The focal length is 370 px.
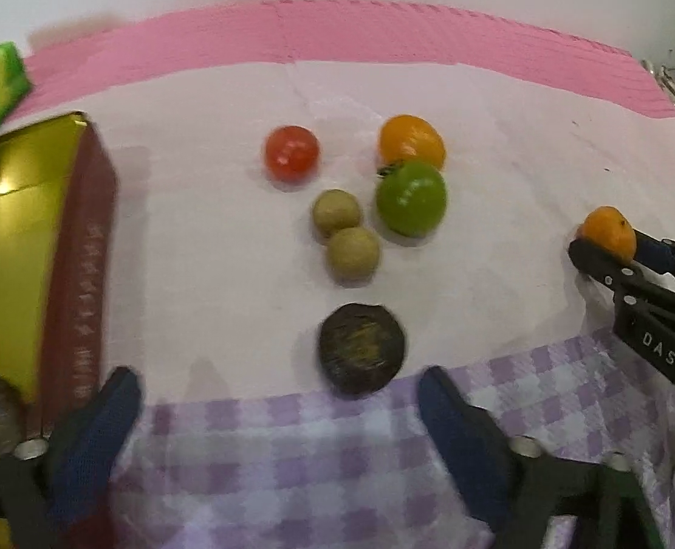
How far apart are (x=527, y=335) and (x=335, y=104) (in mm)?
191

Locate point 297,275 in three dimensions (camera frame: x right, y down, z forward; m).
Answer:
(-0.019, 0.000, 0.176)

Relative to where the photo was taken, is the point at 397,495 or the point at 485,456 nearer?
the point at 485,456

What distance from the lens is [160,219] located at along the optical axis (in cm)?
18.3

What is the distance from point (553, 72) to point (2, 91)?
568mm

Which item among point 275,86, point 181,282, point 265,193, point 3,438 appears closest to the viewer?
point 3,438

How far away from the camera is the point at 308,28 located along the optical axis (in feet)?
0.99

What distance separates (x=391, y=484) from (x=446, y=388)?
0.07 metres

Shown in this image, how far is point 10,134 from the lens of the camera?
5.67 inches

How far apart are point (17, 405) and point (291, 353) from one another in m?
0.12

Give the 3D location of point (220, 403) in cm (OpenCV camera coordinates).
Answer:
(-4.7, 5.4, 14.3)

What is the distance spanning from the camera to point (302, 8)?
32.3 centimetres

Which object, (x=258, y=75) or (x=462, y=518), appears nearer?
(x=462, y=518)

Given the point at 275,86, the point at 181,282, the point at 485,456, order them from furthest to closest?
the point at 275,86, the point at 181,282, the point at 485,456

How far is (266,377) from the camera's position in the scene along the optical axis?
0.497ft

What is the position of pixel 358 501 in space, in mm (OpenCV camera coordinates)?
(11, 91, 131)

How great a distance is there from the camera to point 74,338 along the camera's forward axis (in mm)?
120

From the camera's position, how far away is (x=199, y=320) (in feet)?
0.52

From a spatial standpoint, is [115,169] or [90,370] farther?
[115,169]

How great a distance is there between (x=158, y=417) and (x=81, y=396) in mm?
34

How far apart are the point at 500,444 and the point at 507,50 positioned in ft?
1.36

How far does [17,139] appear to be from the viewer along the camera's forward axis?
0.15 m

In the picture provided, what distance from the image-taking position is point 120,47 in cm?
27.5
